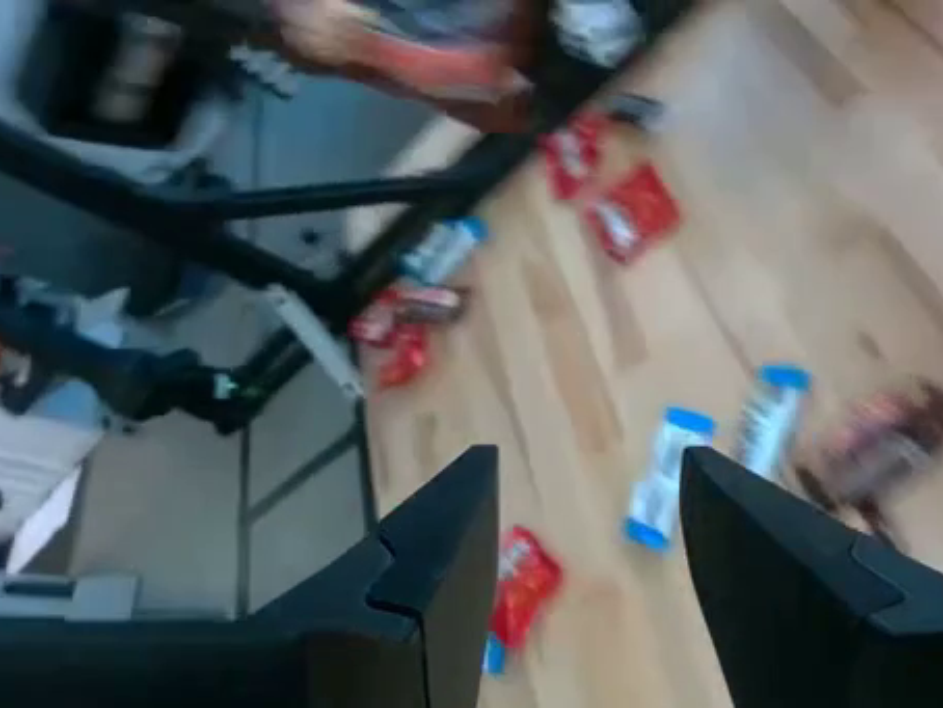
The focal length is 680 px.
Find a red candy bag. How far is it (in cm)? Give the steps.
Location: (530, 569)
Opposite edges: (519, 646), (535, 537)
Size in the image = sqrt((535 - 519)^2 + (646 - 537)^2) = 110 px
Real size: about 7.7 cm
Distance = focal length * real size / size in the image = 680 * 7.7 / 110 = 47.6 cm
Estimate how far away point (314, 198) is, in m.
0.664
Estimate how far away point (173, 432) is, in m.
3.330
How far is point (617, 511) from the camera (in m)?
0.477
